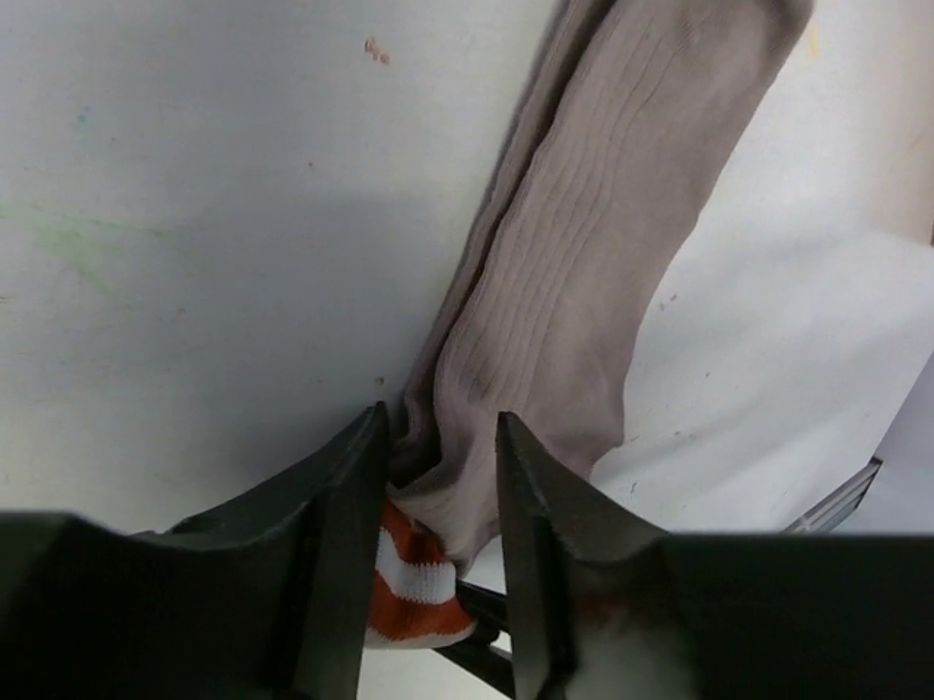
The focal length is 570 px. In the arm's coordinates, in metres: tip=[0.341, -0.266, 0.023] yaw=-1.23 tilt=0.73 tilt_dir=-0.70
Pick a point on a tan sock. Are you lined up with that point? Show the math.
Tan sock: pixel (543, 312)
Spot straight below the gripper: (424, 406)
Offset right in the picture ~ 0.042 m
Offset up in the picture ~ 0.016 m
Picture right, in the arm's axes = (cos(yaw), sin(yaw)) = (cos(-1.23), sin(-1.23)) = (0.334, -0.942)
Picture up, in the arm's axes = (-sin(yaw), cos(yaw)) = (0.942, 0.334)
Move = offset right * picture right + offset up * picture up = 0.042 * (0.334, -0.942) + 0.016 * (0.942, 0.334) = (0.029, -0.034) m
Target = tip + move = (0.341, -0.266) + (0.029, -0.034) = (0.370, -0.300) m
Distance to move = sqrt(0.029**2 + (-0.034)**2) = 0.045 m
Lined up (within 0.02 m)? 0.045 >= 0.02, so no
